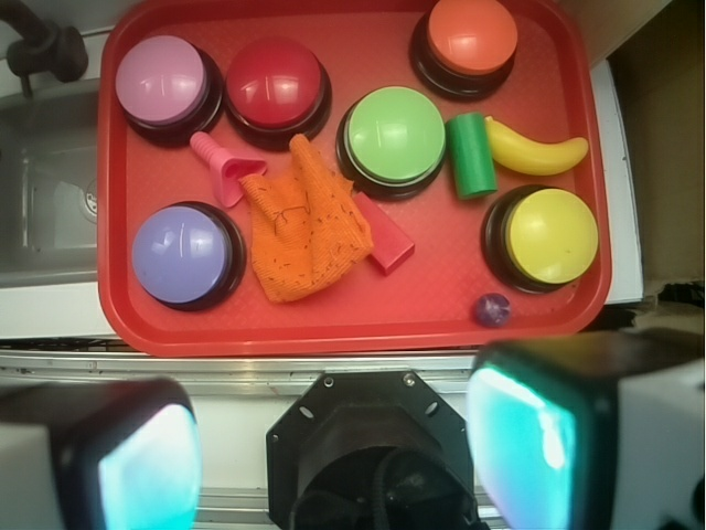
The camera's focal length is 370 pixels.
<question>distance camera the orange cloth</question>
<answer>26.6 cm</answer>
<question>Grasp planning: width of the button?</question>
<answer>7.4 cm</answer>
